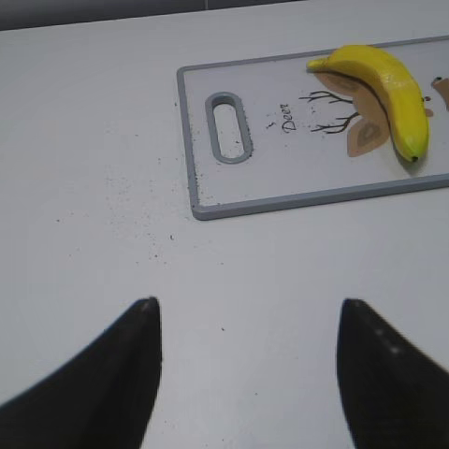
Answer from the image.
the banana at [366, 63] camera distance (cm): 49.1
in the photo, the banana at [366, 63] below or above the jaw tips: above
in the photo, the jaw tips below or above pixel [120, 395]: above
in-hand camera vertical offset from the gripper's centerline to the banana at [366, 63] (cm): 4.8 up
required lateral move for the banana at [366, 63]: right
